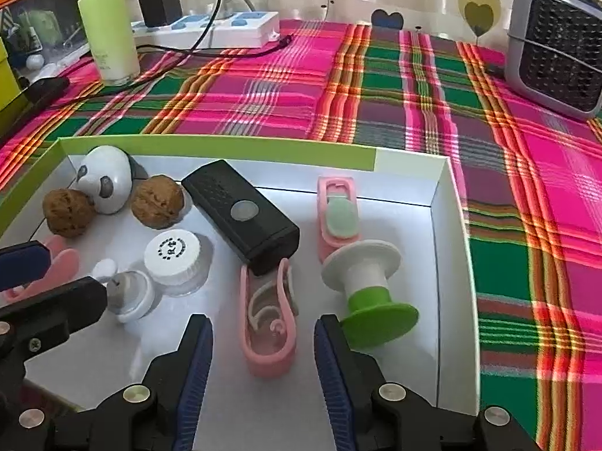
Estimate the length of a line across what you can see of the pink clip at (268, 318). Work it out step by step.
Real size ≈ 2.1 cm
Edges: (240, 321), (294, 317)
Size in the image = √((294 - 240)² + (321 - 317)²) = 54 px
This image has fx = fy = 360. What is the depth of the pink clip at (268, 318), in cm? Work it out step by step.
Depth = focal length · real size / size in the image = 360 · 2.1 / 54 = 14.0 cm
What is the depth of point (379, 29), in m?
0.389
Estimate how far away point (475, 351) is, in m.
0.095
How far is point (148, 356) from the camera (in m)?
0.144
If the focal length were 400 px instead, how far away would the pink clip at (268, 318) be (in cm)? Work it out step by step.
Depth = focal length · real size / size in the image = 400 · 2.1 / 54 = 15.6 cm
